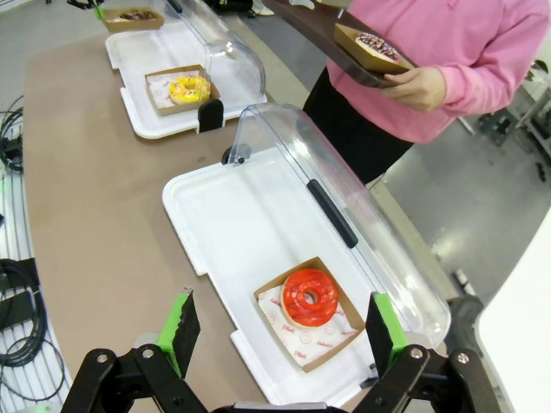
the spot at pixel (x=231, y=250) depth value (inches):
20
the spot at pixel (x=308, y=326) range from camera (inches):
18
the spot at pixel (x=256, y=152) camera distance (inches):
23
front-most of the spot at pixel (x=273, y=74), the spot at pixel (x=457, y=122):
spot at pixel (x=273, y=74)
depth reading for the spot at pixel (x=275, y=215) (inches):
22
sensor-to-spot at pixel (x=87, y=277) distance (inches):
17
